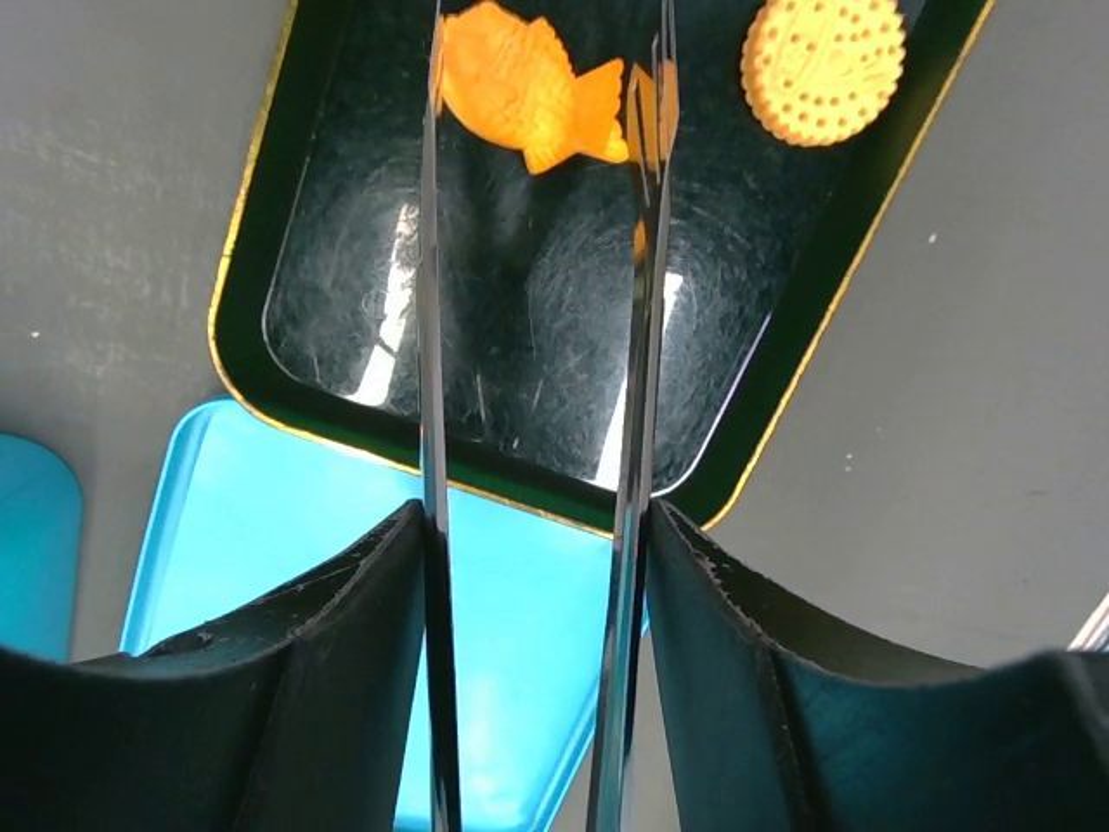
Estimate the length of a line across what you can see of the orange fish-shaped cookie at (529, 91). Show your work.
Real span: about 6.3 cm
Edge pixels: (439, 42), (626, 144)
Span in the image = sqrt((626 - 439)^2 + (144 - 42)^2) = 213 px
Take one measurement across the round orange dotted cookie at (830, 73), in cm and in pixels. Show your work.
Real span: about 4.9 cm
Edge pixels: (742, 73), (901, 73)
Span in the image = 901 - 742 = 159 px
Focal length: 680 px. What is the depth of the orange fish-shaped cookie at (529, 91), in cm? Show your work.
Distance from the camera = focal length * real span / span in the image = 680 * 6.3 / 213 = 20.1 cm
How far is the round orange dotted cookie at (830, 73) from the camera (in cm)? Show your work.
Distance from the camera = focal length * real span / span in the image = 680 * 4.9 / 159 = 21.0 cm
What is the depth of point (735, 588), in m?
0.095
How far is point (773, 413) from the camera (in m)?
0.228
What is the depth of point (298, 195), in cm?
21.2
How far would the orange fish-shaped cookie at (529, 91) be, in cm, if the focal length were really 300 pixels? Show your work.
Distance from the camera = focal length * real span / span in the image = 300 * 6.3 / 213 = 8.9 cm
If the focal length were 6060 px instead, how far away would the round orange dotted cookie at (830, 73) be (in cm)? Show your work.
Distance from the camera = focal length * real span / span in the image = 6060 * 4.9 / 159 = 186.8 cm
